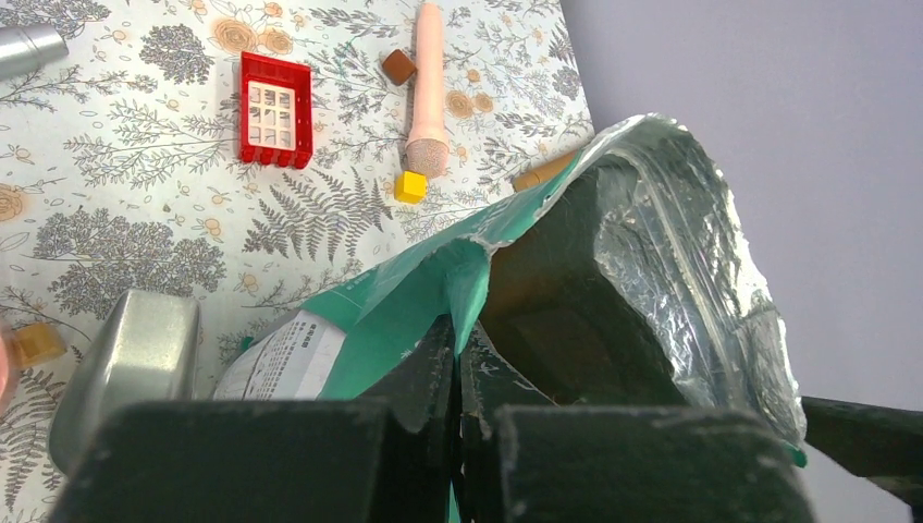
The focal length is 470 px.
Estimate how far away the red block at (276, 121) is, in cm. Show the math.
True size ~ 10.3 cm
Edge pixels: (276, 163), (277, 60)
Apparent size = sqrt((277 - 276)**2 + (163 - 60)**2) = 103 px
Distance = focal length * true size / apparent size = 470 * 10.3 / 103 = 47.0 cm
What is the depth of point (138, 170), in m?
0.399
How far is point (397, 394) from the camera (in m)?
0.084
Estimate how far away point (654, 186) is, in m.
0.167
